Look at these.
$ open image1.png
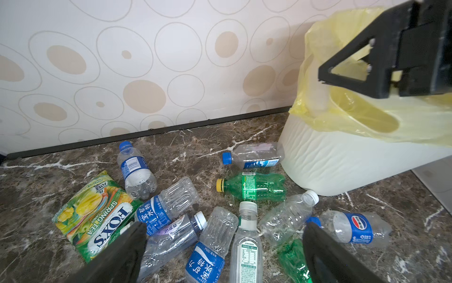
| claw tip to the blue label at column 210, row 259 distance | 23.6 centimetres. |
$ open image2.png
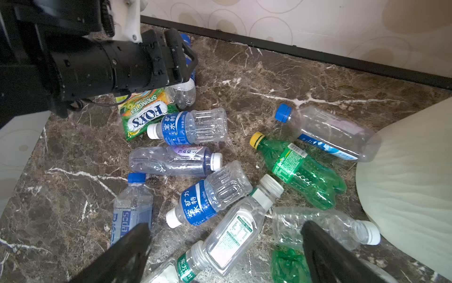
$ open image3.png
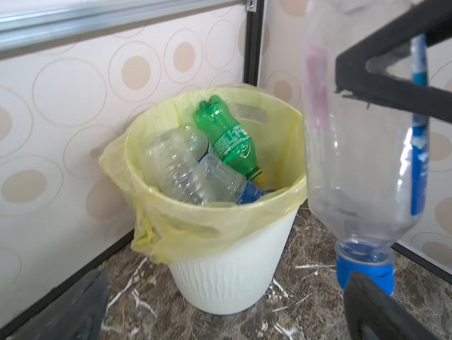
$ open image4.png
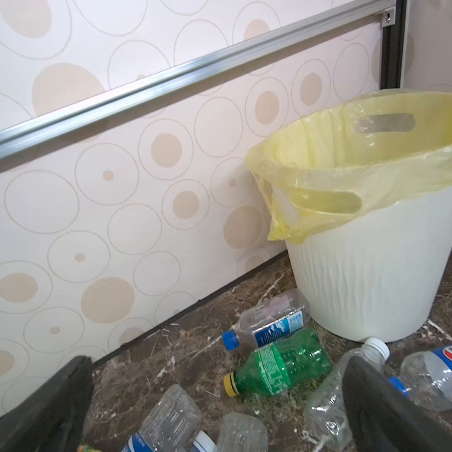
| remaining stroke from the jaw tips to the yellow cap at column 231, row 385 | 18.5 centimetres. |
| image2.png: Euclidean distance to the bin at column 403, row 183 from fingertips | 23.2 centimetres. |
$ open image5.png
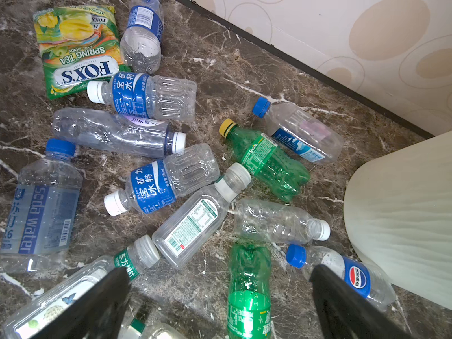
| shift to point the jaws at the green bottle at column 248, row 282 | 4.1 centimetres to the right, then 15.9 centimetres down. |
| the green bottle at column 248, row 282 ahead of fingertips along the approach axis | 10.3 centimetres. |
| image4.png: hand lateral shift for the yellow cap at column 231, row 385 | 2.3 centimetres to the right. |
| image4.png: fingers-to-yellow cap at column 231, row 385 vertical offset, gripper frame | 29.4 centimetres down. |
